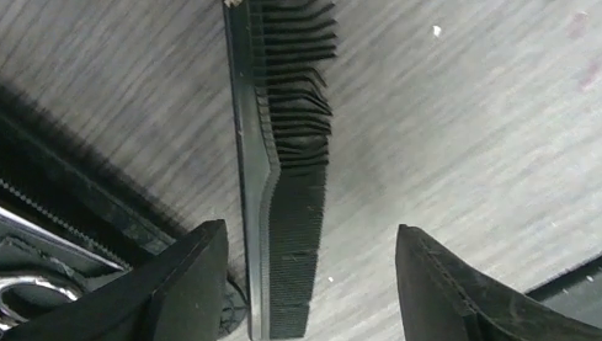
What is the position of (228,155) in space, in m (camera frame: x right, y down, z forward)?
(-0.020, -0.004, 0.146)

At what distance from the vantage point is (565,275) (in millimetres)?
186

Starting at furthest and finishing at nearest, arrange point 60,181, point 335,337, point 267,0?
point 335,337 → point 60,181 → point 267,0

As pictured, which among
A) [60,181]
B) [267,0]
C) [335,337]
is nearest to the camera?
[267,0]

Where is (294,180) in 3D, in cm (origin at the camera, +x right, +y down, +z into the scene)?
(-0.2, 0.3, 15.1)

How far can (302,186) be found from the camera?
15.3cm

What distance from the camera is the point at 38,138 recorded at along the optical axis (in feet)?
0.441

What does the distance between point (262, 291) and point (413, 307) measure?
0.077 m

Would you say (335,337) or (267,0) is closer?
(267,0)

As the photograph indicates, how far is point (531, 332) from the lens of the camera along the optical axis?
0.069m

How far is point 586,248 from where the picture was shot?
0.176m

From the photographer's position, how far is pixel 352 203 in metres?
0.160

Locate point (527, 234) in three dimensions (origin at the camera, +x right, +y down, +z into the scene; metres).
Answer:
(0.074, 0.021, 0.171)

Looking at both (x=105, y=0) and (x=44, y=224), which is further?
(x=44, y=224)

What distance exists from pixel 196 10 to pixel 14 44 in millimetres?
43

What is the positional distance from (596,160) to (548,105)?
2.8 centimetres

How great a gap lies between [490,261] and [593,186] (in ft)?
0.137

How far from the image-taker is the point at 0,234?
0.155 m

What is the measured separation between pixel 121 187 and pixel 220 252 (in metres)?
0.037

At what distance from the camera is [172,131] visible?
0.461 ft

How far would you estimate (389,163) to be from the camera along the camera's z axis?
150 millimetres

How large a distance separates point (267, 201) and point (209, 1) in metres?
0.061

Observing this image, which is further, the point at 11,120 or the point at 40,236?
the point at 40,236
